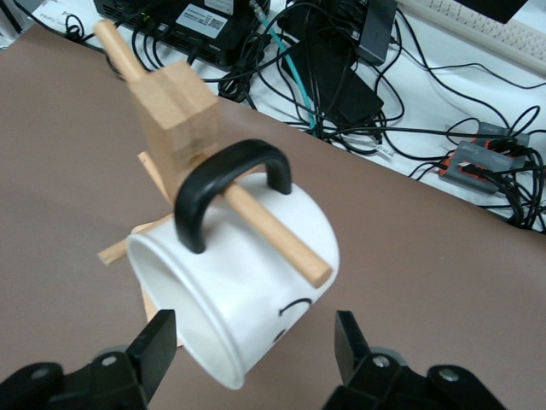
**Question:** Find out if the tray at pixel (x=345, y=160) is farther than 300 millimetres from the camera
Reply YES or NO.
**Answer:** Not in view

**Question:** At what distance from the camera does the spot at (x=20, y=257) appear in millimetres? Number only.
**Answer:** 407

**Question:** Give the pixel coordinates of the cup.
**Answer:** (x=257, y=282)

